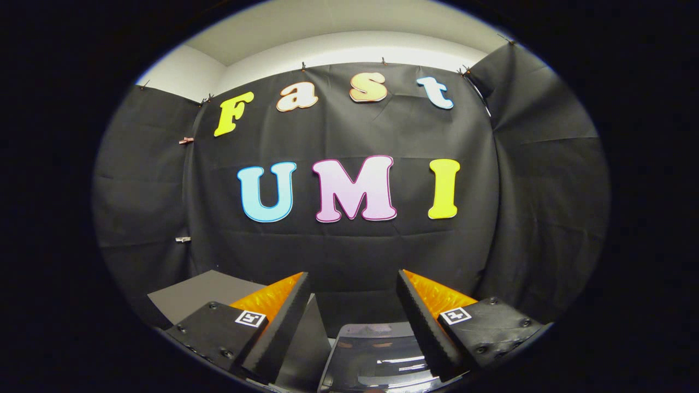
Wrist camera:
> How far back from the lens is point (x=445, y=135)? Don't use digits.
Sixty-eight centimetres.
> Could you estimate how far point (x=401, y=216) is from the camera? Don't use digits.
Sixty-eight centimetres.
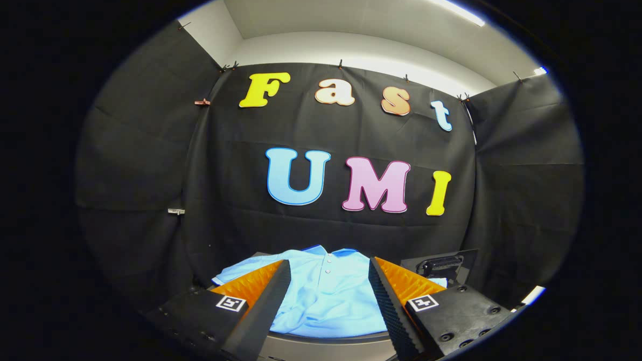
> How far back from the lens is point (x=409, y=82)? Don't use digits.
Ninety-six centimetres.
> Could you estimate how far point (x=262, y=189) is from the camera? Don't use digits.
Eighty-eight centimetres.
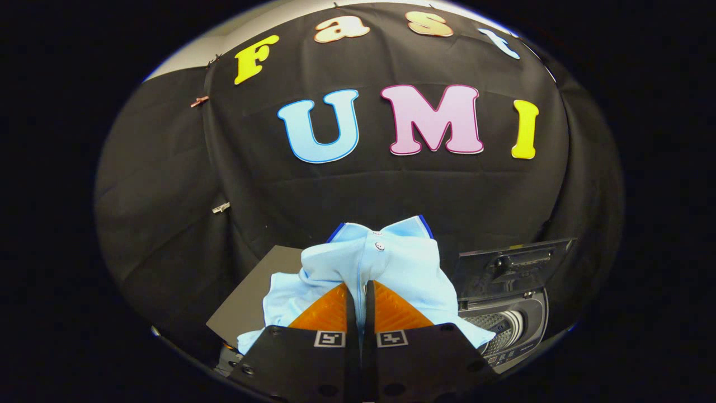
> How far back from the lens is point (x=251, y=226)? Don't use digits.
Ninety-four centimetres.
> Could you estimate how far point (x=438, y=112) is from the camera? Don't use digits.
Fifty-four centimetres.
